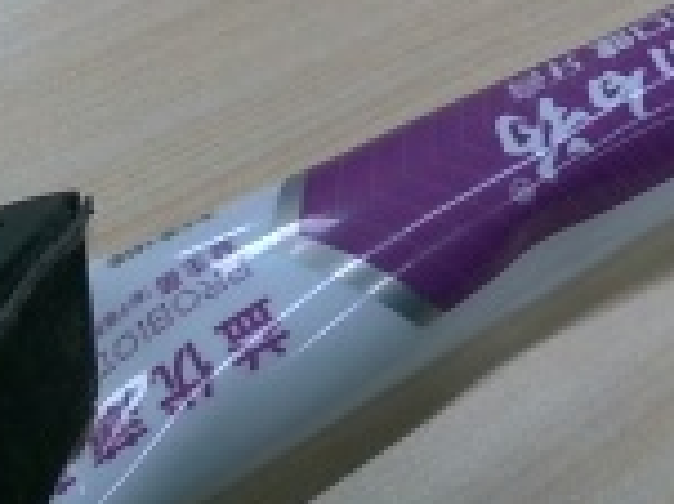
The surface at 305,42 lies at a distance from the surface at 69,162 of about 0.048 m.
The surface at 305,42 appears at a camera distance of 0.177 m.
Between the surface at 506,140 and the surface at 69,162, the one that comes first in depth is the surface at 506,140.
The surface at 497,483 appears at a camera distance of 0.134 m.
